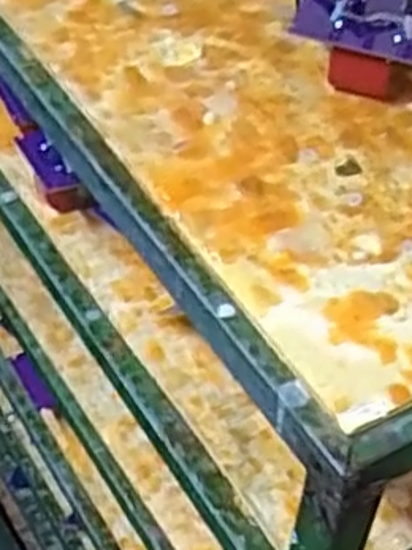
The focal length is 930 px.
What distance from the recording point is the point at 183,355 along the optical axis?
476 mm

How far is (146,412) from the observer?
46.2 cm

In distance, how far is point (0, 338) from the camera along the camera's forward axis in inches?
31.36

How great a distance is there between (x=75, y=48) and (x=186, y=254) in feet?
0.45

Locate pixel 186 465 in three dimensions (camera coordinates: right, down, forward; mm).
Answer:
(-10, 91, 439)

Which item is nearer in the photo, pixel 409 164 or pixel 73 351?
pixel 409 164

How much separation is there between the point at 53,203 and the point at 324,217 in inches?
9.16

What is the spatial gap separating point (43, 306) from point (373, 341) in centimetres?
39.2

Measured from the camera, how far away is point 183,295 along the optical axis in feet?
1.16

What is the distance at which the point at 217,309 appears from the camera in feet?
1.11

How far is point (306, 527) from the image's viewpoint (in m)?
0.33

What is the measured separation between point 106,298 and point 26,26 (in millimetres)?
143

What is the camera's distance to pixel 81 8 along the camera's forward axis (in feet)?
1.52

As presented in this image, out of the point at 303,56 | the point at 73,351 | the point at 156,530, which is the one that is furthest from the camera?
the point at 73,351

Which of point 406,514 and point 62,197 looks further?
point 62,197

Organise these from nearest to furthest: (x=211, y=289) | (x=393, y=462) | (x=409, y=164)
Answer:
1. (x=393, y=462)
2. (x=211, y=289)
3. (x=409, y=164)

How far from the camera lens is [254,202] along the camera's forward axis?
369mm

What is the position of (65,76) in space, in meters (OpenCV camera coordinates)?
(-0.062, -0.088, 0.425)

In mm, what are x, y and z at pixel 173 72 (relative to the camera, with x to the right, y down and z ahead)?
(-15, -91, 431)

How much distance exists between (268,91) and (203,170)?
0.06 m

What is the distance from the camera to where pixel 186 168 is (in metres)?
0.38

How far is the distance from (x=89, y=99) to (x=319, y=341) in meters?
0.16

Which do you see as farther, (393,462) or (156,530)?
(156,530)
